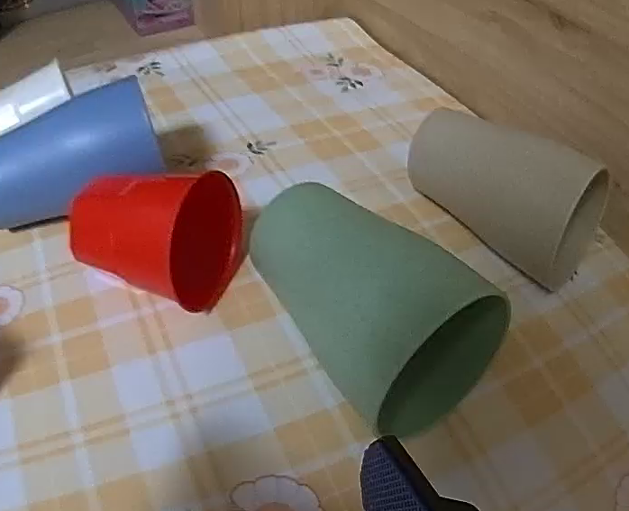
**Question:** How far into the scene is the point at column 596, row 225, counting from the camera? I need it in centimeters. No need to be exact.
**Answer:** 29

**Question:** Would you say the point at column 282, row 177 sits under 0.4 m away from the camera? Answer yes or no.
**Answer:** Yes.

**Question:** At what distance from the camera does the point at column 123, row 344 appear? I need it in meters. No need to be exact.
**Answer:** 0.24

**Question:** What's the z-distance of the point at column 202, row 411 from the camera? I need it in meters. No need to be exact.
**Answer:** 0.22

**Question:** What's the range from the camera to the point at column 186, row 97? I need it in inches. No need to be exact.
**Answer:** 16

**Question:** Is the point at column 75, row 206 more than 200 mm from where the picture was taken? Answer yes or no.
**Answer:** Yes.

